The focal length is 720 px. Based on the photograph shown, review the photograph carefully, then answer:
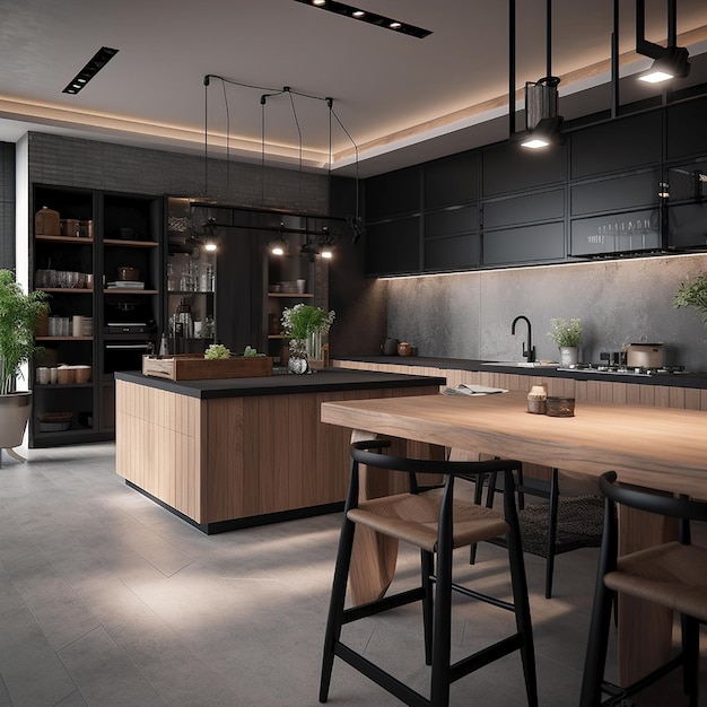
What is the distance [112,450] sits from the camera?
6.72m

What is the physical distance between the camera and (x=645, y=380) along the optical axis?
4812 mm

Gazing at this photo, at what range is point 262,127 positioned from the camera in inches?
279

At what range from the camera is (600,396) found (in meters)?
5.07

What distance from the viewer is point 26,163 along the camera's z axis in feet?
22.0

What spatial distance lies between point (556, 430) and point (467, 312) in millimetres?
5194

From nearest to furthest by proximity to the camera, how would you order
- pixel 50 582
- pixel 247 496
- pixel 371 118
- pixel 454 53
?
1. pixel 50 582
2. pixel 247 496
3. pixel 454 53
4. pixel 371 118

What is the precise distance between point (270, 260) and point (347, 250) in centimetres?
89

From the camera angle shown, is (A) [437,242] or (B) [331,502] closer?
(B) [331,502]

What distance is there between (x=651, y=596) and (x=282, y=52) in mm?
4479

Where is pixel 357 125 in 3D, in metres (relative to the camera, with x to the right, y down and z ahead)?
(0.04, -2.22, 7.05)

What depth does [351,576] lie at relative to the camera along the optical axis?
300 centimetres

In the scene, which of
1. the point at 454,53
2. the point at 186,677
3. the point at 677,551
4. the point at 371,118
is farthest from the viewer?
the point at 371,118

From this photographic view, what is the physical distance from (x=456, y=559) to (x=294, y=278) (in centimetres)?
497

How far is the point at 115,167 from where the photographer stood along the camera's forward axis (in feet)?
23.2

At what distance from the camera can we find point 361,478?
311 centimetres

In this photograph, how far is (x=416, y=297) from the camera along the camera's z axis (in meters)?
8.12

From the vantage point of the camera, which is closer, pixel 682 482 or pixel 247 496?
pixel 682 482

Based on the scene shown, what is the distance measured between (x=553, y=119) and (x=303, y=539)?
2.54 m

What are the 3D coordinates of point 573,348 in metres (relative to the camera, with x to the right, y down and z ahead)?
(1.87, -0.04, 6.14)

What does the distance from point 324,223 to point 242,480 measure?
178 inches

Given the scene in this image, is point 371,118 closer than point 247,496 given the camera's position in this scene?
No

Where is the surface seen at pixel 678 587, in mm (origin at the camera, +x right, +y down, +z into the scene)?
(758, 547, 1688)
